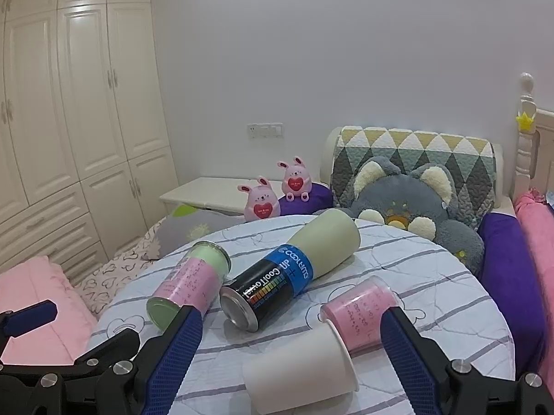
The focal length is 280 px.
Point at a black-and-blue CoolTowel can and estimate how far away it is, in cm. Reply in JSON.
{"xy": [263, 290], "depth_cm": 31.3}
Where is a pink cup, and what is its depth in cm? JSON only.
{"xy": [354, 313], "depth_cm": 26.3}
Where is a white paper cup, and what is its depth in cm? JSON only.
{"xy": [311, 368], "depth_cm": 20.7}
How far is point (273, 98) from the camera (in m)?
1.38
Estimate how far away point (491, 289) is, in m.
0.54
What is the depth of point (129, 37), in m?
1.43
